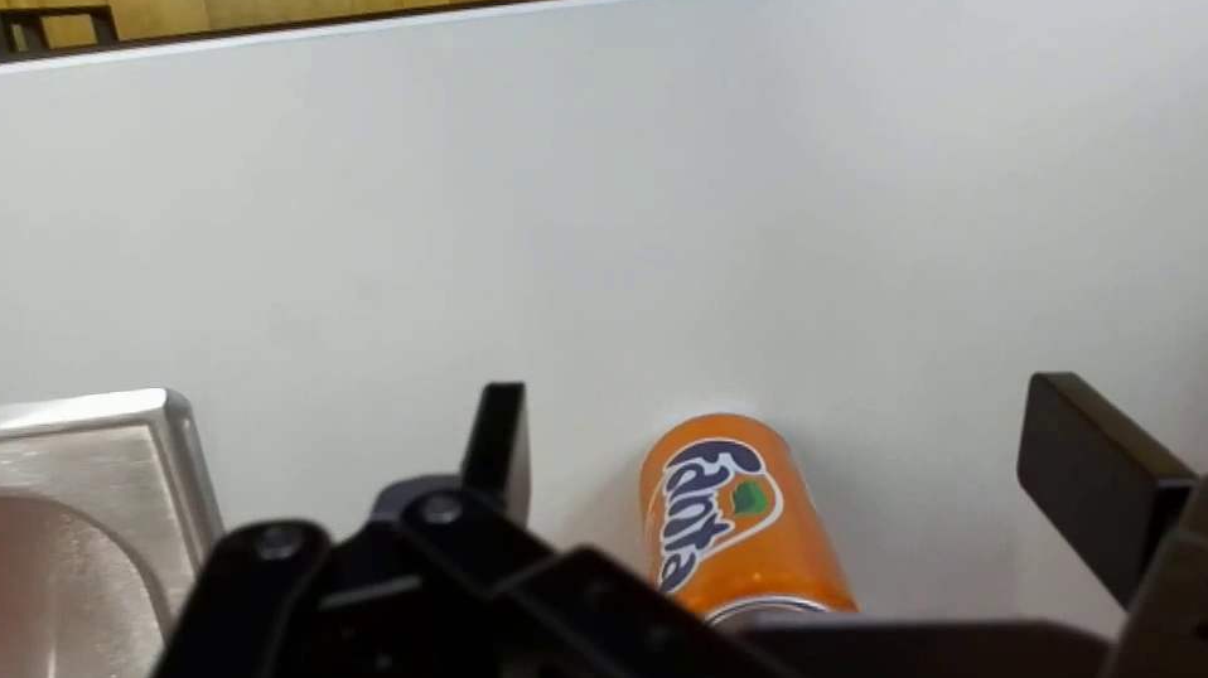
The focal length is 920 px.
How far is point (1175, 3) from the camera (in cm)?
27.6
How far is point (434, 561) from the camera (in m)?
0.104
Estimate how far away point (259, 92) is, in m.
0.287
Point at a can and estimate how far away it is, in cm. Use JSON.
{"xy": [737, 542], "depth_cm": 25.0}
